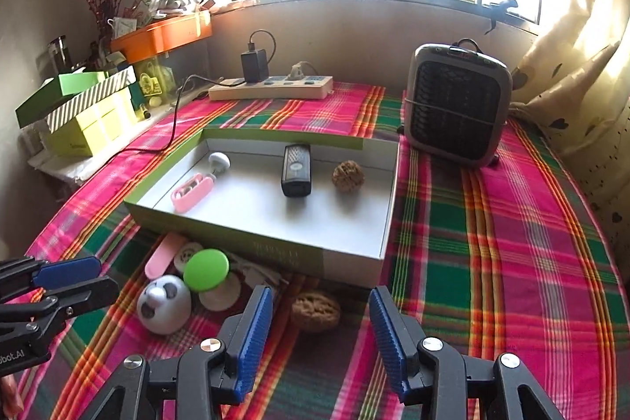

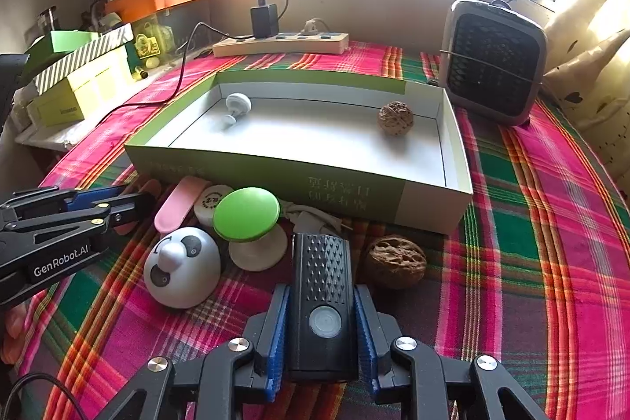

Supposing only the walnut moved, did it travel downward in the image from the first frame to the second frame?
No
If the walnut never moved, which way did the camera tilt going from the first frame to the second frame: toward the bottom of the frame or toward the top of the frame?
Toward the bottom of the frame
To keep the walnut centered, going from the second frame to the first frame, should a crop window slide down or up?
Down
